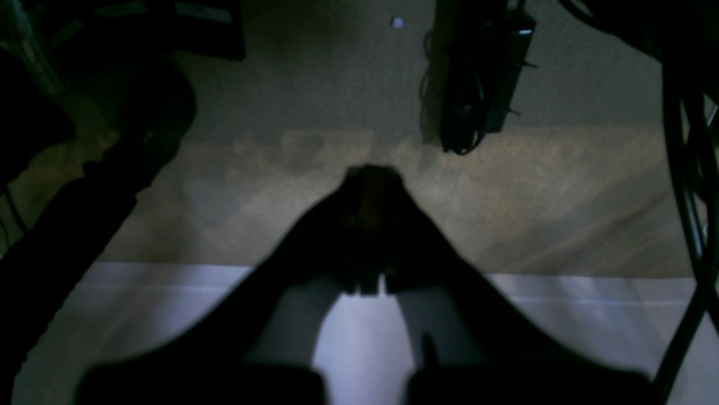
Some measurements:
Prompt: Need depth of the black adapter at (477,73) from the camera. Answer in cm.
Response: 50.4 cm.

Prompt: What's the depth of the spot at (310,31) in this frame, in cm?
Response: 50.5 cm.

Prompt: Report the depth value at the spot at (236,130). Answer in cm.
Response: 64.9 cm.

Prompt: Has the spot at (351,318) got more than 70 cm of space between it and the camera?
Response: Yes.

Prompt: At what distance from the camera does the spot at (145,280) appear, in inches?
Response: 37.5 in.

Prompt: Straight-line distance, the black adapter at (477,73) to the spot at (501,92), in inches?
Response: 2.1 in.

